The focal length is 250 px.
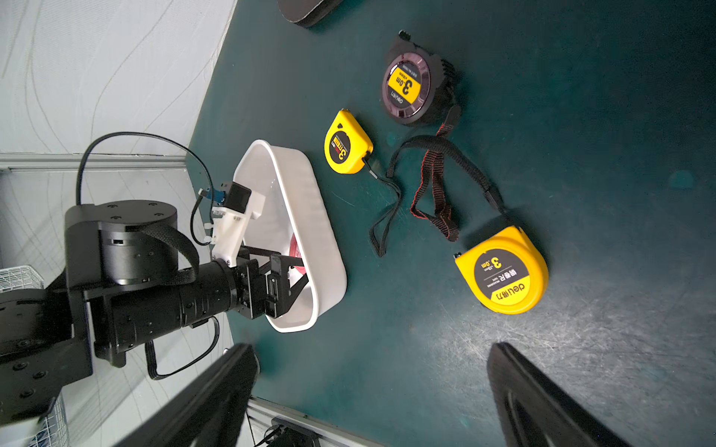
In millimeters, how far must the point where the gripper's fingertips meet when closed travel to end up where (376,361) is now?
266

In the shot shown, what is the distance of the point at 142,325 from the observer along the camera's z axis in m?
0.23

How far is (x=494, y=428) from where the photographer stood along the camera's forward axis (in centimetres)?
23.3

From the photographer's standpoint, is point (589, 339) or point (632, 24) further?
point (589, 339)

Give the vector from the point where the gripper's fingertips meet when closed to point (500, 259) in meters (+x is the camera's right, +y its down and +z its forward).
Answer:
(0.101, -0.021, 0.094)

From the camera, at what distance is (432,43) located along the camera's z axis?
0.23m

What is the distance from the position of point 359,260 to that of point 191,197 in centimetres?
72.8

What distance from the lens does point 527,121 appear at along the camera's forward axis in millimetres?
189

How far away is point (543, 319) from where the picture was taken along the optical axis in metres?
0.20

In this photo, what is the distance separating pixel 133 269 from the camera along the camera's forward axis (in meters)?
0.21

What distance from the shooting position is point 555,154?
7.09 inches

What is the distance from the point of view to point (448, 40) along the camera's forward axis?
22.1cm

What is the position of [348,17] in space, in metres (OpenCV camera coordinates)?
(-0.020, -0.219, 0.295)

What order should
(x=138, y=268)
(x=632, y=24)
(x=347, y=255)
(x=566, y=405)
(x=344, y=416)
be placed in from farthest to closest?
(x=344, y=416) → (x=347, y=255) → (x=138, y=268) → (x=632, y=24) → (x=566, y=405)

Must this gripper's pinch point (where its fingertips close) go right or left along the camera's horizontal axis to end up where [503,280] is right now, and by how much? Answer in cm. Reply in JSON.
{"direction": "right", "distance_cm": 10.3}

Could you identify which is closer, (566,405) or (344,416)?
(566,405)

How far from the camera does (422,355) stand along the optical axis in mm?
278

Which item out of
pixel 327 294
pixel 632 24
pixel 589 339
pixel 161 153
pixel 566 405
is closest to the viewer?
pixel 566 405

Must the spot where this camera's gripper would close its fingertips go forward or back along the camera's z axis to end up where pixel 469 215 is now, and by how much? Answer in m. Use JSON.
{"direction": "forward", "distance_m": 0.132}

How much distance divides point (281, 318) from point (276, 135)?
0.28 metres

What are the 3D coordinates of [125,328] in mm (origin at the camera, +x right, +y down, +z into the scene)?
(-212, 91, 222)

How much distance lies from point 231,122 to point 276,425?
0.62 m

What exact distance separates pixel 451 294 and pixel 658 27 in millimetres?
218

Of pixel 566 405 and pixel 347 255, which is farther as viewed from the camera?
pixel 347 255

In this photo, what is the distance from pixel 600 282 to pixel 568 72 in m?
0.14

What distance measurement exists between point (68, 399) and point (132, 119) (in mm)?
612

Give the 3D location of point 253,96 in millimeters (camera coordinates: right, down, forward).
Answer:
(-209, -213, 469)
